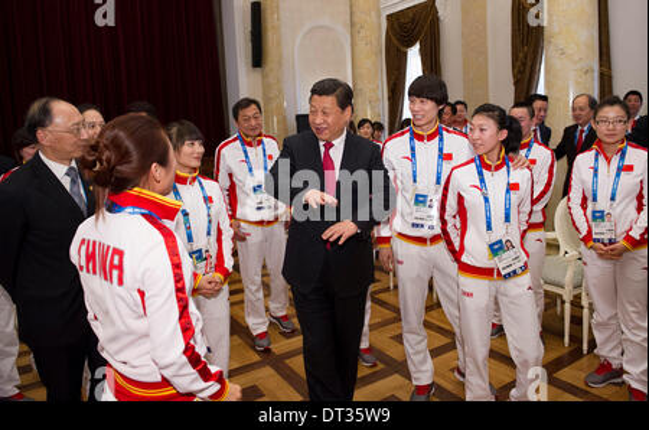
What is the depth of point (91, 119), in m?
2.629
